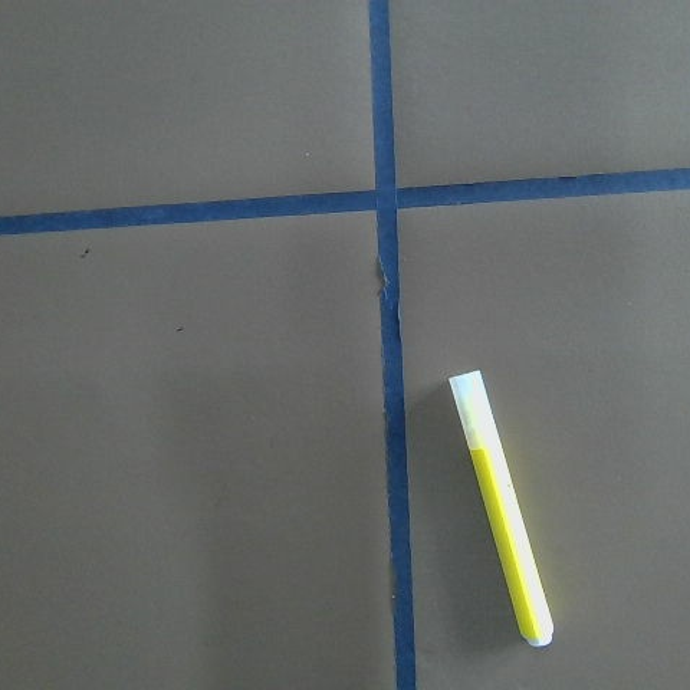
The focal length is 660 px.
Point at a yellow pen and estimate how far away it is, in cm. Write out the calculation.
Location: (516, 557)
Edges: (464, 373), (541, 646)
Span in the image = sqrt((541 - 464)^2 + (646 - 373)^2) = 284 px
Physical span ≈ 13.4 cm
Depth = focal length * physical span / span in the image = 660 * 13.4 / 284 = 31.1 cm
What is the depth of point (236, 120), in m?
0.341
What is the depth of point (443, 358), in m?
0.330
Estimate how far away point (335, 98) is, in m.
0.336
